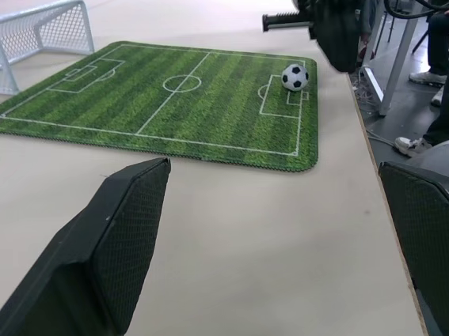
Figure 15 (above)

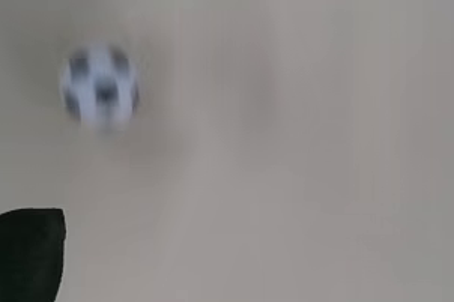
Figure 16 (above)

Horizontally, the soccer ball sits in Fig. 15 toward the right.
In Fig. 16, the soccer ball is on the left.
